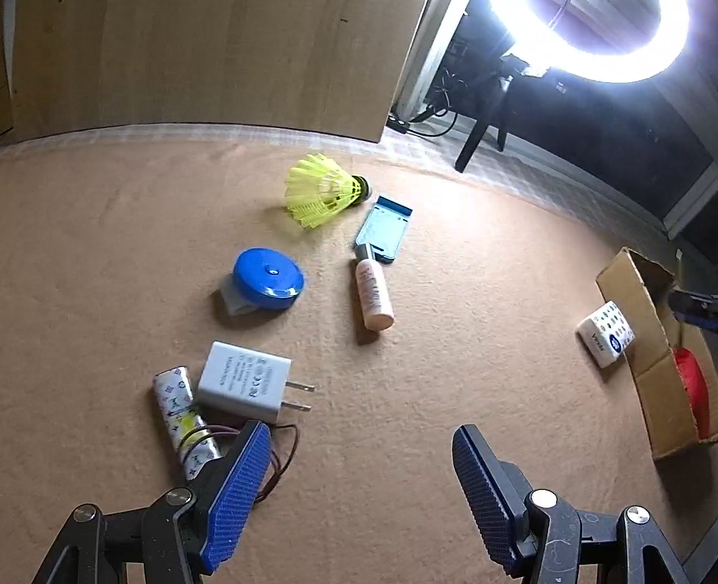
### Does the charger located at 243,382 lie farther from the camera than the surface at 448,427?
no

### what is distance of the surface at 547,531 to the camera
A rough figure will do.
5 centimetres

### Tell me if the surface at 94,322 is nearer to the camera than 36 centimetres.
yes

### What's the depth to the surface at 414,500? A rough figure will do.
18 centimetres

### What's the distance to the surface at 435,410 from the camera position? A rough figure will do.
22 centimetres

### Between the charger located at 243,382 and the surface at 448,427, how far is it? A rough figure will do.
14 centimetres

